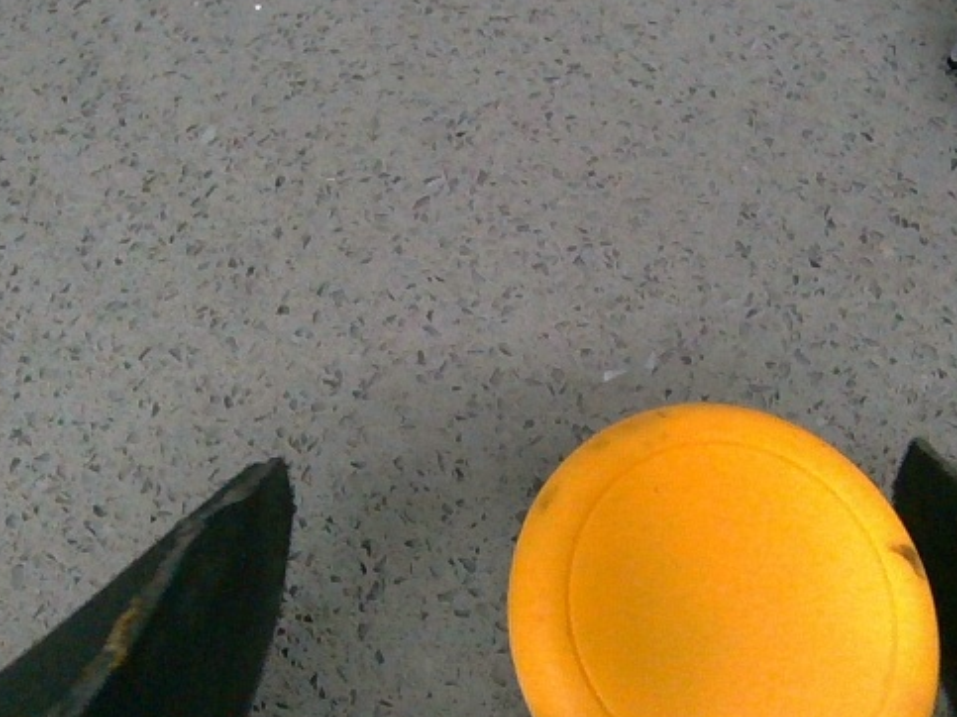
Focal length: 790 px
**How much lateral travel brings the tool tip in line with the yellow button located at <728, 587>? Round it. Write numbers in words.**
One centimetre right

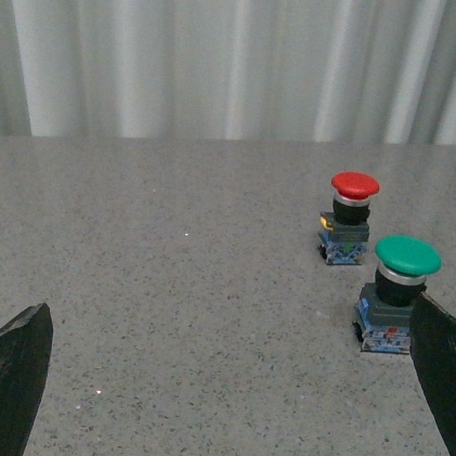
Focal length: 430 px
**How much lateral travel brings the tool tip in line with the green button located at <395, 298>? Round it. Write numbers in words.**
Twelve centimetres right

